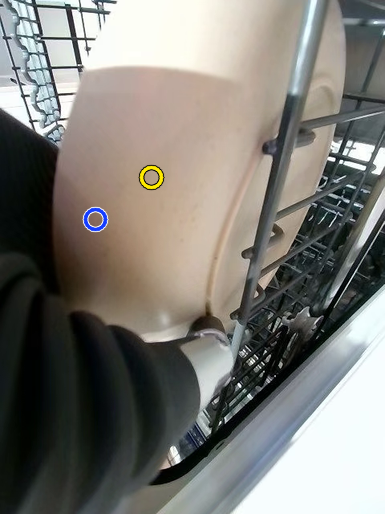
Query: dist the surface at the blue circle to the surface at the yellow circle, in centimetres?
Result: 2.1 cm
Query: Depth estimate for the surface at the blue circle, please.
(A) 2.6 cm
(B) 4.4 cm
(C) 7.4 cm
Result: C
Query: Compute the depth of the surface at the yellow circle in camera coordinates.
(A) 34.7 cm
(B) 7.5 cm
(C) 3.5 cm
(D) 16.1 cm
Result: B
